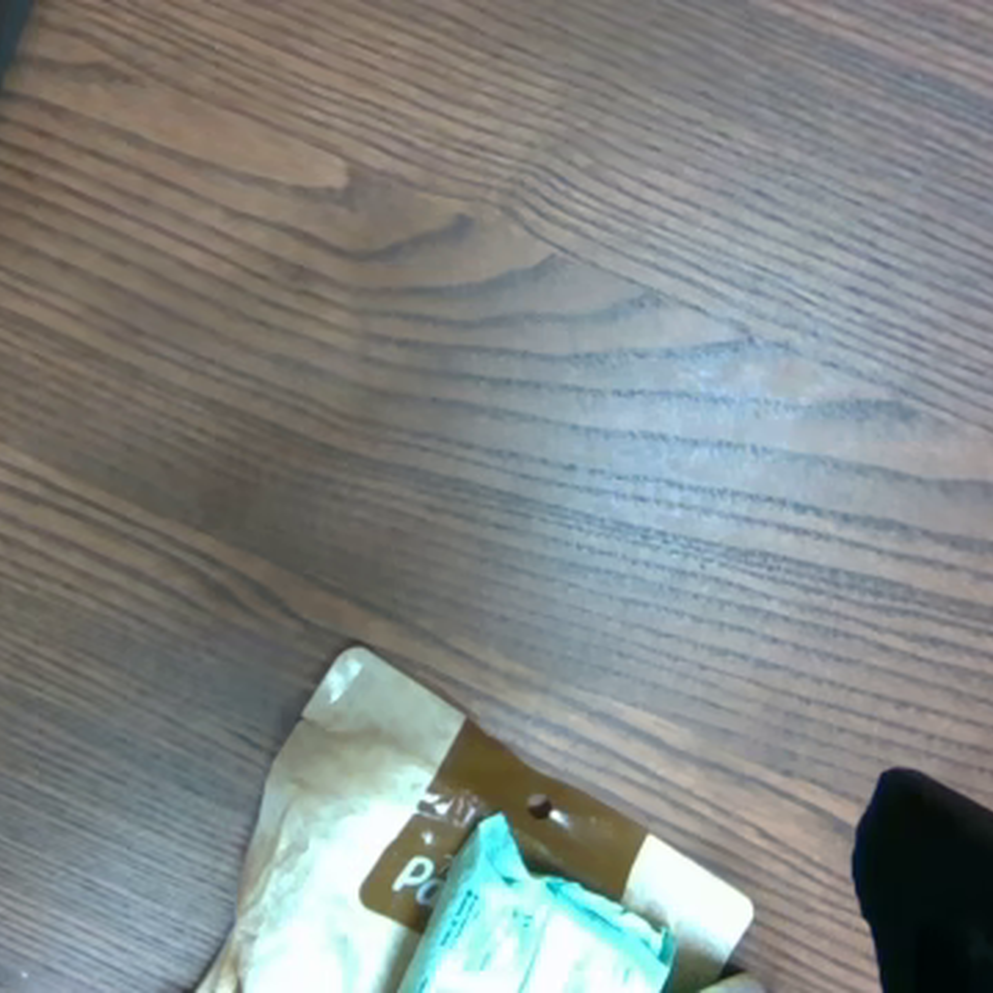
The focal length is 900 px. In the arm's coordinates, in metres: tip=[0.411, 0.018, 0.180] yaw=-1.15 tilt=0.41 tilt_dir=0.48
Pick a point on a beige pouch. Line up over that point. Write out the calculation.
Beige pouch: at (395, 773)
Spot straight below the gripper: (408, 580)
Error right in the picture ≈ -0.003 m
Error up in the picture ≈ -0.057 m
Picture right, in the arm's axes = (cos(yaw), sin(yaw)) = (cos(-1.15), sin(-1.15)) = (0.408, -0.913)
Picture up, in the arm's axes = (-sin(yaw), cos(yaw)) = (0.913, 0.408)
Move = error right · picture right + error up · picture up = -0.003 · (0.408, -0.913) + (-0.057) · (0.913, 0.408) = (-0.053, -0.021) m
Target = tip + move = (0.411, 0.018) + (-0.053, -0.021) = (0.358, -0.003) m
Length of the move = √((-0.053)² + (-0.021)²) = 0.057 m
Lined up before moving (within 0.02 m)? 0.057 ≥ 0.02, so no
